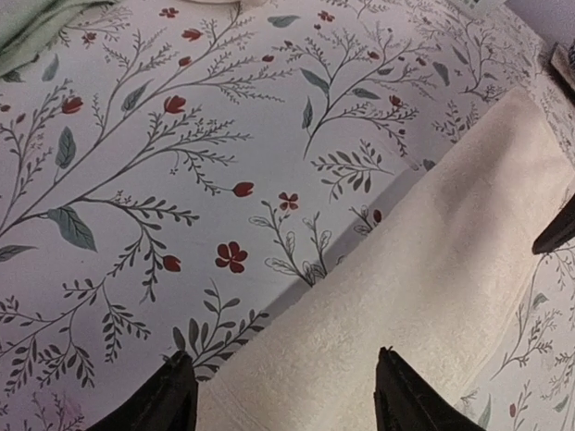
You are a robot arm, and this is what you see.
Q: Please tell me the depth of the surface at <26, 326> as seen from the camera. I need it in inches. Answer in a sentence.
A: Along the camera's viewing axis, the surface at <26, 326> is 4.8 inches out.
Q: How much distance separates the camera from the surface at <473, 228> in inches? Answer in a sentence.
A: The z-distance from the camera to the surface at <473, 228> is 7.7 inches.
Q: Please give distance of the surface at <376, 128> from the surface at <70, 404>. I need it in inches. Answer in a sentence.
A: The surface at <376, 128> and the surface at <70, 404> are 10.0 inches apart.
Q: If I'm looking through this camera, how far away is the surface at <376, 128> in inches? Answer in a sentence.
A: The surface at <376, 128> is at a depth of 8.4 inches.
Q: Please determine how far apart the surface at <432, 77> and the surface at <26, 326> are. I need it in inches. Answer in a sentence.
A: Measured point to point, the surface at <432, 77> and the surface at <26, 326> are 14.2 inches apart.
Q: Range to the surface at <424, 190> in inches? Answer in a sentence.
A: Judging by eye, the surface at <424, 190> is 7.5 inches from the camera.
